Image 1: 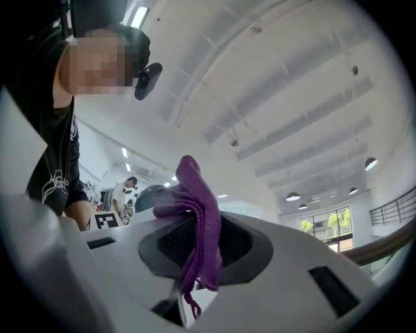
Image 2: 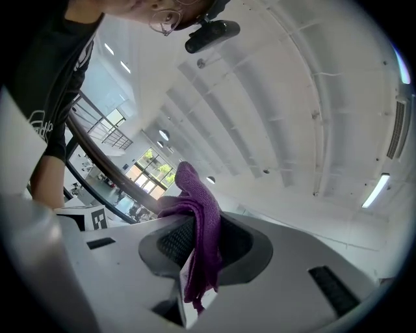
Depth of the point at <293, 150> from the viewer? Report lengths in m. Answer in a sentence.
In this image, the depth of the point at <293, 150> is roughly 2.40 metres.
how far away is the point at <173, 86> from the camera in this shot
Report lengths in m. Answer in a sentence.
The camera is separated from the point at <173, 86> by 3.47 metres.
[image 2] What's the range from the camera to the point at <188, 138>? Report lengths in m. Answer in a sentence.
Measured from the camera, the point at <188, 138> is 5.68 metres away.
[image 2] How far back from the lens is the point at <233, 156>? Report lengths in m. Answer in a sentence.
Looking through the camera, the point at <233, 156> is about 4.98 metres away.
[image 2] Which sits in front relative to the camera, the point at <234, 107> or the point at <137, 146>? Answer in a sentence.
Of the point at <234, 107> and the point at <137, 146>, the one in front from the camera's view is the point at <234, 107>.
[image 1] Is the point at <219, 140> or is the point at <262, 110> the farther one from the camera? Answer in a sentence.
Measured from the camera, the farther of the point at <219, 140> and the point at <262, 110> is the point at <219, 140>.
